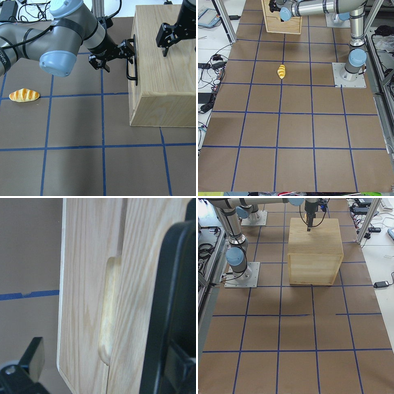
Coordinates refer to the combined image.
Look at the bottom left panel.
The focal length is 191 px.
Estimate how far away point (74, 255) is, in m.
0.287
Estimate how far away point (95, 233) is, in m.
0.234
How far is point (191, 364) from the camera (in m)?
0.107
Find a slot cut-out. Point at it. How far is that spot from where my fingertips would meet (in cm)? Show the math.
Where the fingertips would meet: at (100, 341), depth ≈ 15.9 cm
Slot cut-out: at (108, 312), depth ≈ 22.4 cm
Ahead = object depth - fingertip depth = 22.4 - 15.9 = 6.5 cm
Right of the fingertips ≈ 1.4 cm
Down from the fingertips ≈ -1.9 cm
Total distance = √(ahead² + right² + down²) = √(6.5² + 1.4² + (-1.9)²) = 6.9 cm
